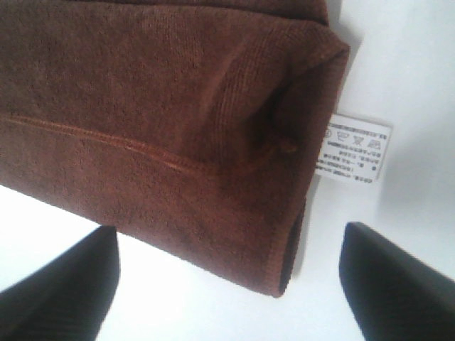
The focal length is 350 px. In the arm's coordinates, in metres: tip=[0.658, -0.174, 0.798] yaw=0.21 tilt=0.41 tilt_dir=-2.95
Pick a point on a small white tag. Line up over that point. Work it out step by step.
Small white tag: pixel (357, 149)
Spot straight below the gripper: (257, 208)
Offset right in the image ≈ 0.034 m
Offset up in the image ≈ 0.025 m
Image right, in the arm's axes = (cos(yaw), sin(yaw)) = (cos(0.21), sin(0.21)) = (0.978, 0.208)
Image up, in the arm's axes = (-sin(yaw), cos(yaw)) = (-0.208, 0.978)
Move = offset right * image right + offset up * image up = 0.034 * (0.978, 0.208) + 0.025 * (-0.208, 0.978) = (0.028, 0.032) m
Target = tip + move = (0.658, -0.174) + (0.028, 0.032) = (0.686, -0.142) m
Distance to move = sqrt(0.028^2 + 0.032^2) = 0.043 m
Lined up before the move (within 0.02 m)? 0.043 >= 0.02, so no
